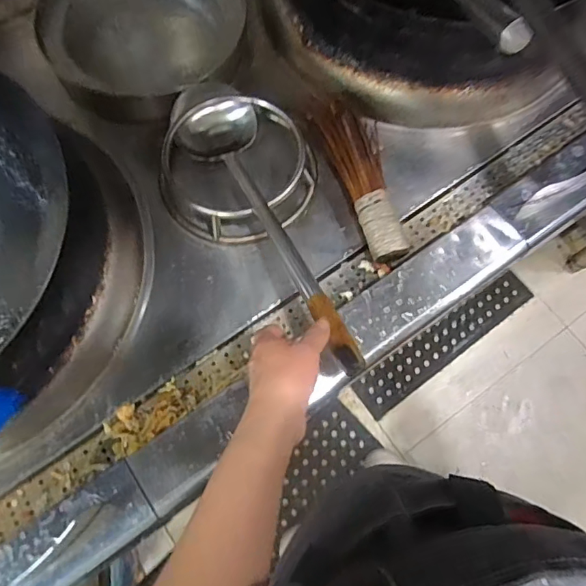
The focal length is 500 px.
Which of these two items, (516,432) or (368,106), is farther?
(516,432)

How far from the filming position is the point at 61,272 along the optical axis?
1.889 feet

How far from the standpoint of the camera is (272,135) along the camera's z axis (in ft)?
2.496

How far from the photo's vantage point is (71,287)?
58.7 centimetres

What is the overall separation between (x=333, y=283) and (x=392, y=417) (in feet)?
2.533

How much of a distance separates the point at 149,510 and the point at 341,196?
1.519 feet

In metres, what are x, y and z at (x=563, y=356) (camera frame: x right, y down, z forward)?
(0.753, 0.178, 1.393)

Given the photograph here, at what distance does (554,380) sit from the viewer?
1.387m

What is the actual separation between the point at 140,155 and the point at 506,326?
1.109 metres

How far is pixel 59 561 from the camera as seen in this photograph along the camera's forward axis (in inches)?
20.57

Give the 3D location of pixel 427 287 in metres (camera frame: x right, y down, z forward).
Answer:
(0.166, -0.006, 0.620)

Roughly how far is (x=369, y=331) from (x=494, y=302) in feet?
3.136

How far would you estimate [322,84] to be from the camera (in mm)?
743

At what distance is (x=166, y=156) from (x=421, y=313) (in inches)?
15.92

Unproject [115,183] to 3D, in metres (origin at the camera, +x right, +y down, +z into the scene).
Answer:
(-0.247, -0.153, 0.699)

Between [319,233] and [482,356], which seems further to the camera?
[482,356]

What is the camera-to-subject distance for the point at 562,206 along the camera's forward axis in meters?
0.666

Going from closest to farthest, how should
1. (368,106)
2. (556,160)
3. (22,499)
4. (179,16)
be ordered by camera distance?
(22,499) → (556,160) → (368,106) → (179,16)

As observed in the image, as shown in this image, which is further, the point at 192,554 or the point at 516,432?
the point at 516,432

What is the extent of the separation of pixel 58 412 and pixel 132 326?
137 millimetres

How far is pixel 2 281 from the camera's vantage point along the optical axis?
568mm

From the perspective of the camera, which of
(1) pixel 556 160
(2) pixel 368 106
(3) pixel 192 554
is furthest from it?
(2) pixel 368 106

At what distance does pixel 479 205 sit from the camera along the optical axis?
0.704 metres
